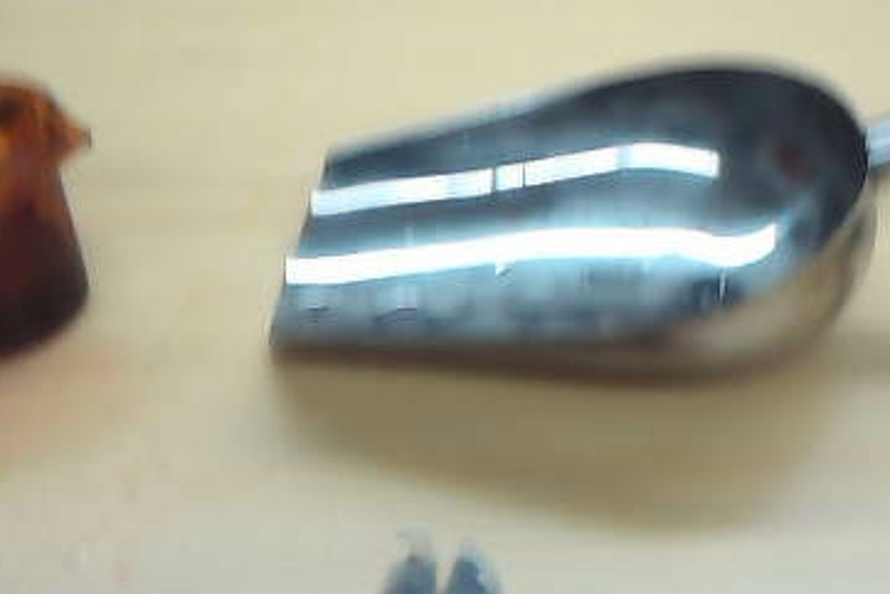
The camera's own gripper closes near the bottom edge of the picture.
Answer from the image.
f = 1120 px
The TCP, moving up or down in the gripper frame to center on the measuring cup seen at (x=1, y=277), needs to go 10 cm down.
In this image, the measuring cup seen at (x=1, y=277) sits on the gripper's left.
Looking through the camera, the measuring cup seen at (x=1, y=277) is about 30 cm away.
